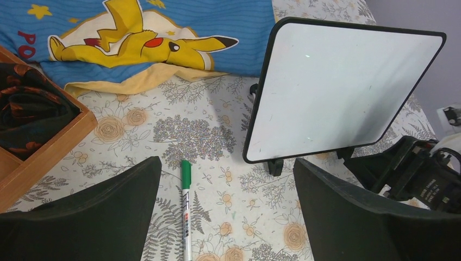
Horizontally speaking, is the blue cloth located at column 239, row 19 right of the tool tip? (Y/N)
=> Y.
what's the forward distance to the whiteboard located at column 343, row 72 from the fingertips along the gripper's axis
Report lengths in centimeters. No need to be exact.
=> 18 centimeters.
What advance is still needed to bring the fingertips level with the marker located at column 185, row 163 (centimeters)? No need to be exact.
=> 10 centimeters.
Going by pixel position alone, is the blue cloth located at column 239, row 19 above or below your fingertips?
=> Above.
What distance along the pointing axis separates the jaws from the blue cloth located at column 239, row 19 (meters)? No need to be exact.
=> 0.37 meters.
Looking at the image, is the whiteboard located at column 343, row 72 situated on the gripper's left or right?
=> Right.
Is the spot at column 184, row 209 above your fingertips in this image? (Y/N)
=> N.
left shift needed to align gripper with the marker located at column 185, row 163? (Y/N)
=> Y.
